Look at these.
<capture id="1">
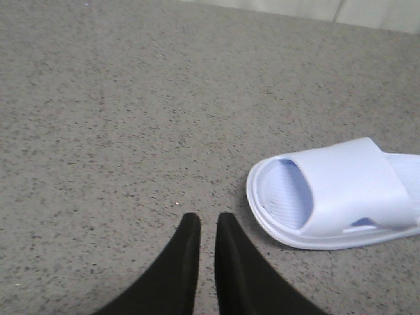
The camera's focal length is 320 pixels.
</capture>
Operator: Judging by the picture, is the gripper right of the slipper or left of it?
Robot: left
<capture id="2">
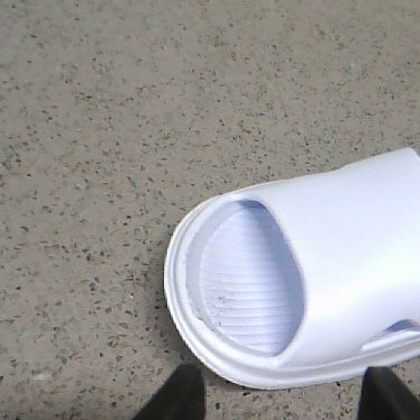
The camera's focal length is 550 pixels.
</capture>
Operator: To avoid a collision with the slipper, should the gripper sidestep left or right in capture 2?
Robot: left
